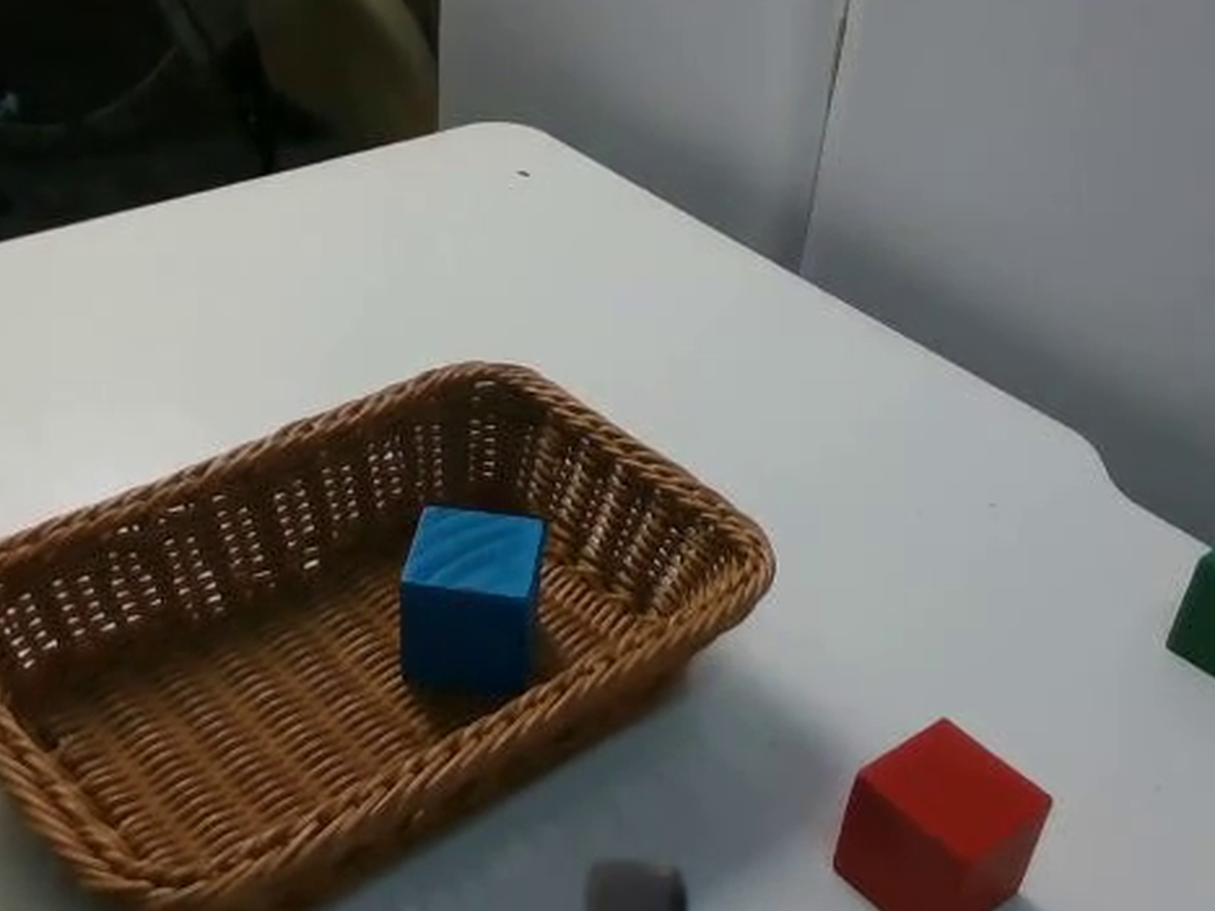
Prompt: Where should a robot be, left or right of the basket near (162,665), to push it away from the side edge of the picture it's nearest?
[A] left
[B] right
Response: A

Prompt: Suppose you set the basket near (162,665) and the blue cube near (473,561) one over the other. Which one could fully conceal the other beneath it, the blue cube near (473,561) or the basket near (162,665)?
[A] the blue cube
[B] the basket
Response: B

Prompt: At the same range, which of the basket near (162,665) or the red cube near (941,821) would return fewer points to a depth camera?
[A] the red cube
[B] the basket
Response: A

